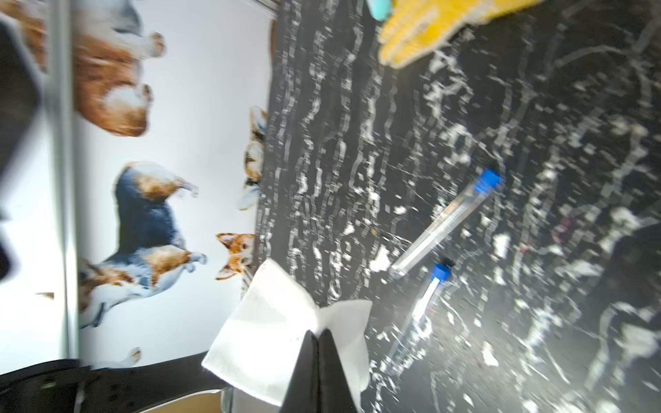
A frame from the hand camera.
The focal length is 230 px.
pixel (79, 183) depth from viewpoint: 49.0 cm
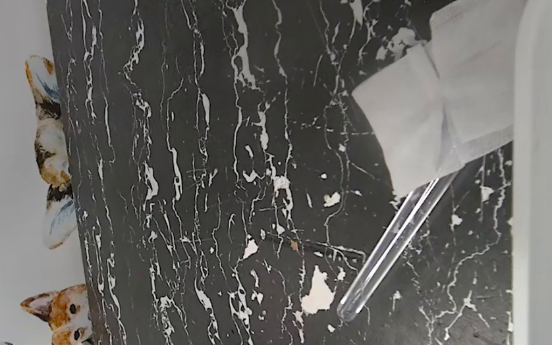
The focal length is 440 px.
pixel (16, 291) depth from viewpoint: 62.4 cm
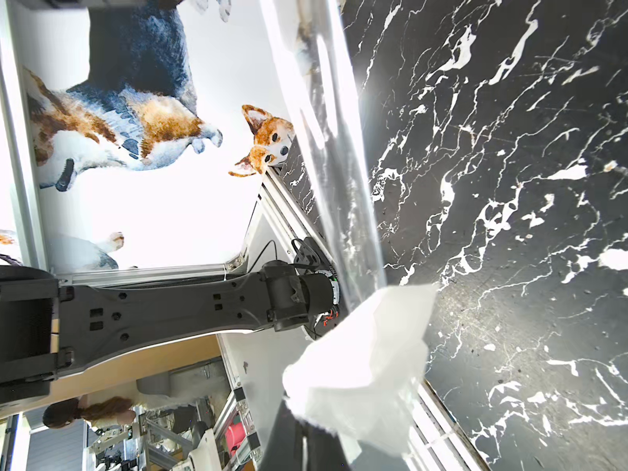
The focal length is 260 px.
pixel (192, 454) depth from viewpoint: 79.4 cm
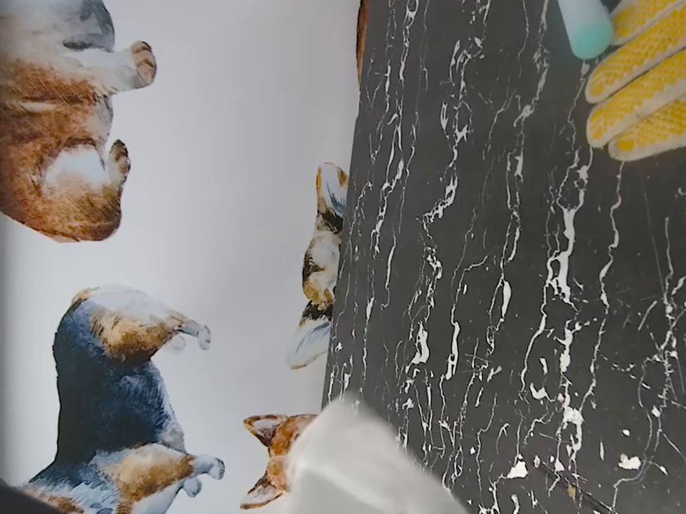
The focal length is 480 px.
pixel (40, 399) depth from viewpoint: 61.3 cm
